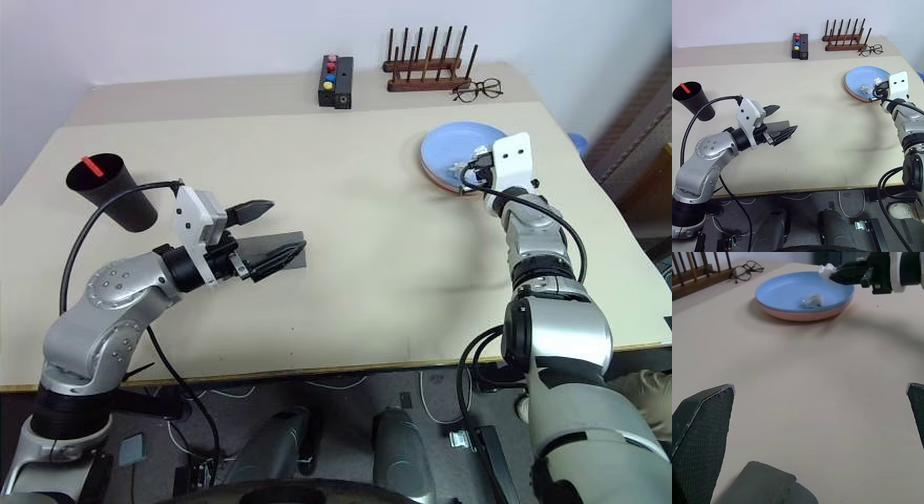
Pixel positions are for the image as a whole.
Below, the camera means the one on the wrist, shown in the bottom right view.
1. How far is the surface at 795,502 from me, looking through this camera? Measure in m.
About 0.171 m.
2. Next, the distance between the surface at 833,359 and the surface at 735,470. Measure in m.
About 0.194 m.
3. Which is nearer in depth, the grey case near 763,496 or the surface at 735,470?
The grey case near 763,496.
